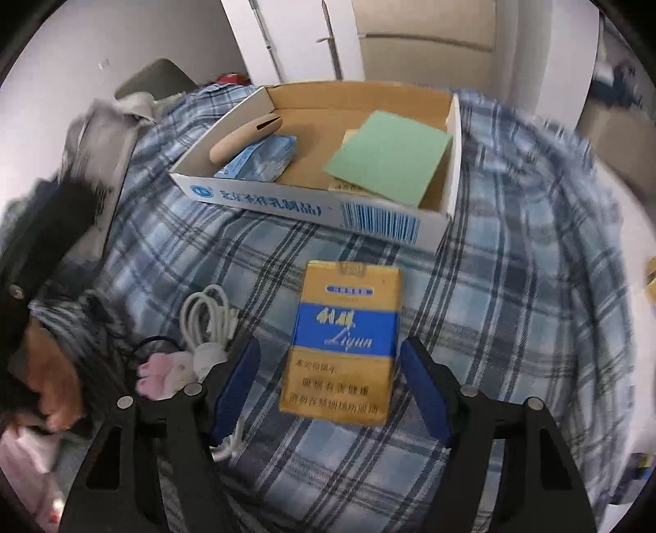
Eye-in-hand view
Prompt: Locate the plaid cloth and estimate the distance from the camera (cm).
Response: column 513, row 287, 13 cm

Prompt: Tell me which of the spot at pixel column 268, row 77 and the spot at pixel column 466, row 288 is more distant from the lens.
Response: I'd go with the spot at pixel column 268, row 77.

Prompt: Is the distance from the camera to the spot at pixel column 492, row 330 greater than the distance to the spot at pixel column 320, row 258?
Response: no

